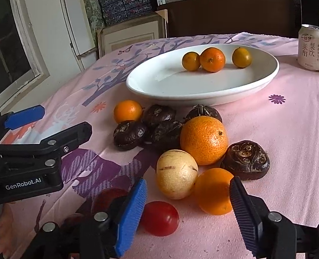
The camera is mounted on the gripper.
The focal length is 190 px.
(1) i need the depth for the loose orange at pixel [213, 191]
A: 0.07 metres B: 0.40 metres C: 0.12 metres D: 0.22 metres
Solution: C: 0.12 metres
(2) i need the depth for the white plate at pixel [157, 78]
A: 0.15 metres B: 0.10 metres C: 0.35 metres D: 0.23 metres
Solution: C: 0.35 metres
(3) i need the depth for the surface at [83, 0]
A: 0.75 metres B: 1.20 metres C: 0.47 metres D: 0.29 metres
Solution: B: 1.20 metres
(4) i need the depth for the surface at [169, 35]
A: 1.17 metres B: 2.57 metres
Solution: A: 1.17 metres
